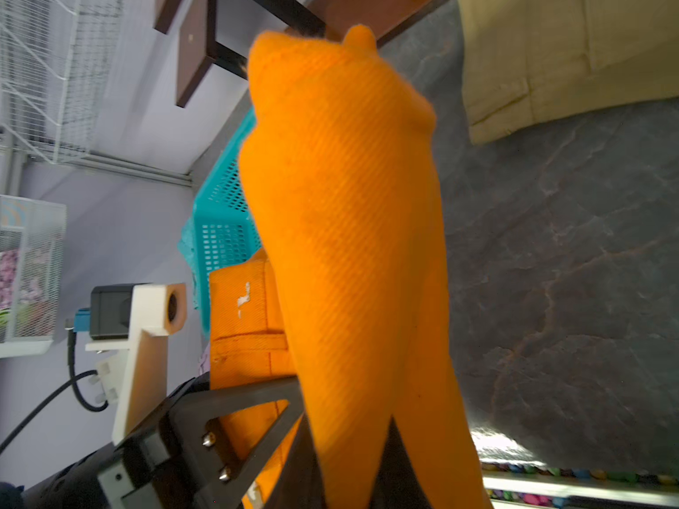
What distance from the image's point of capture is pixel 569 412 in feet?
0.79

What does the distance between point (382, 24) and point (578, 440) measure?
1.478 feet

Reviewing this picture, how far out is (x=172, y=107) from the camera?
718mm

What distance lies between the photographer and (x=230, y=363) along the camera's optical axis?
0.624 ft

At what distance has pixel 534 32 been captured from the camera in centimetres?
24.3

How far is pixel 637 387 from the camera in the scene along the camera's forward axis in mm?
215

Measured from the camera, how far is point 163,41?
0.58 meters

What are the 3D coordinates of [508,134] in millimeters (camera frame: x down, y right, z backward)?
(-106, 159, -280)

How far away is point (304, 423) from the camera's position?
71 mm

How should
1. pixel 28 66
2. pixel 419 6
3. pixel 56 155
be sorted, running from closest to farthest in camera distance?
pixel 419 6, pixel 28 66, pixel 56 155

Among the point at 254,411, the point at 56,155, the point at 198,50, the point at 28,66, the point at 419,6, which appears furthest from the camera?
the point at 56,155

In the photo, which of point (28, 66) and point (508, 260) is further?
point (28, 66)

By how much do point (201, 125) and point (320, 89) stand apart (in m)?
0.85

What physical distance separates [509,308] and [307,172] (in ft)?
0.89

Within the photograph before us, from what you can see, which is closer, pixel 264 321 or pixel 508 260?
pixel 264 321

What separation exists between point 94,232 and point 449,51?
2.935 feet

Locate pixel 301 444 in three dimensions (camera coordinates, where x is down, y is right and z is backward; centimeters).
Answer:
(3.9, -0.8, -6.7)

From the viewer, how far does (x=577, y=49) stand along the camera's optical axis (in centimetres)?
22.2

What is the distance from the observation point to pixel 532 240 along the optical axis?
10.36 inches

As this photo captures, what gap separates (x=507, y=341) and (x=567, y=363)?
0.04 meters

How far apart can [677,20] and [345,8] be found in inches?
14.32

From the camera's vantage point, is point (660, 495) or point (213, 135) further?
point (213, 135)

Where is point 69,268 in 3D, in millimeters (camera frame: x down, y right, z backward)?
(31, -655, -723)
